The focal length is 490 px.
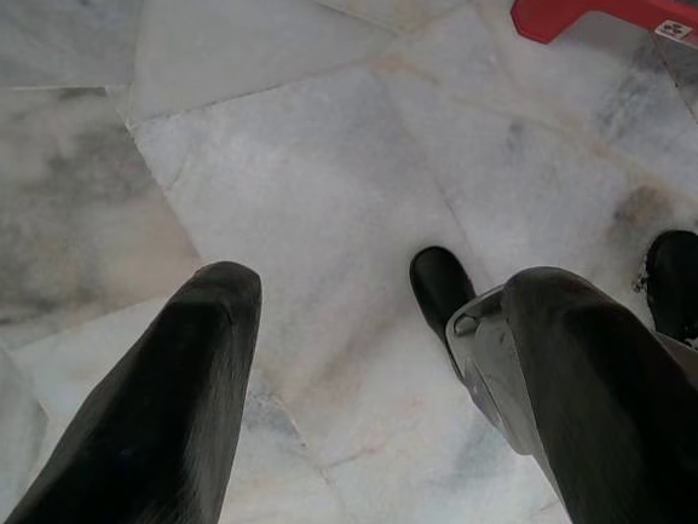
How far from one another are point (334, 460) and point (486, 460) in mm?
203

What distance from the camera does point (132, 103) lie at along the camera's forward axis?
65.6 centimetres

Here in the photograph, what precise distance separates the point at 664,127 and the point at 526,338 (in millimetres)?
664

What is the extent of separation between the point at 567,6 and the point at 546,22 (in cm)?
4.3

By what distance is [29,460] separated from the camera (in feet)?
2.34

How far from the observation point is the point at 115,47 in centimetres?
65.2

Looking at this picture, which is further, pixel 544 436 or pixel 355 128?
pixel 355 128

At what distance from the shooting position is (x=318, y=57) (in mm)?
631

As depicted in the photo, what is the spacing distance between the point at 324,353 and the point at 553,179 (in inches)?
14.68

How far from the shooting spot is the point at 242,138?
647mm

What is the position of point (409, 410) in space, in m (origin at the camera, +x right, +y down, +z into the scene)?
(0.080, 0.197, 0.658)

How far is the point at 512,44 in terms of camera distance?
2.015 feet

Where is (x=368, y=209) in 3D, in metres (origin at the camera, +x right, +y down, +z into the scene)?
(0.026, -0.068, 0.644)

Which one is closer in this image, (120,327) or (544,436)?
(544,436)

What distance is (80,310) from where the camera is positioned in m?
0.69

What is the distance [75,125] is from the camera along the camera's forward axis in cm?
66.5

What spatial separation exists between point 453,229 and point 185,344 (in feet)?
1.96

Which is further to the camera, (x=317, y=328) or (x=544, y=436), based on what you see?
(x=317, y=328)

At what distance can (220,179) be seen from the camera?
654 millimetres

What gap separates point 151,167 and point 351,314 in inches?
13.03

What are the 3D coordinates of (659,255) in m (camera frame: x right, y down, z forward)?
(0.390, -0.008, 0.614)
